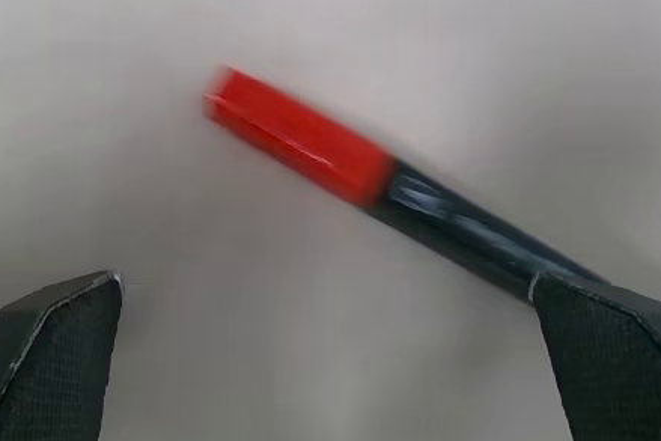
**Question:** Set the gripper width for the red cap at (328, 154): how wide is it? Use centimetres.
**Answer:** 1.2 centimetres.

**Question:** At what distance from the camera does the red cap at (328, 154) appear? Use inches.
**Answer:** 4.8 inches.

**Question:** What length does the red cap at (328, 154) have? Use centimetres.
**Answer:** 4.0 centimetres.

